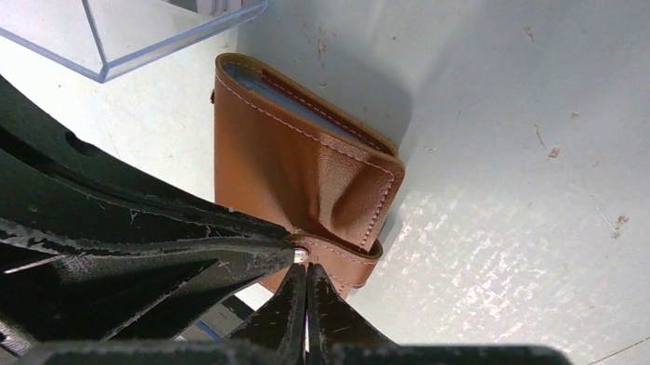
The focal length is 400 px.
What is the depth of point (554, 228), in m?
0.116
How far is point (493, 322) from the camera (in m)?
0.152
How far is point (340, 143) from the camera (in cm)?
12.8
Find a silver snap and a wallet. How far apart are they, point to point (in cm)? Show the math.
Silver snap: at (301, 253), depth ≈ 15.3 cm
Wallet: at (309, 169), depth ≈ 13.8 cm
Difference across the image ≈ 3.0 cm
Depth difference = 15.3 − 13.8 = 1.5 cm
Total distance = √(difference across the image² + depth difference²) = √(3.0² + 1.5²) = 3.4 cm
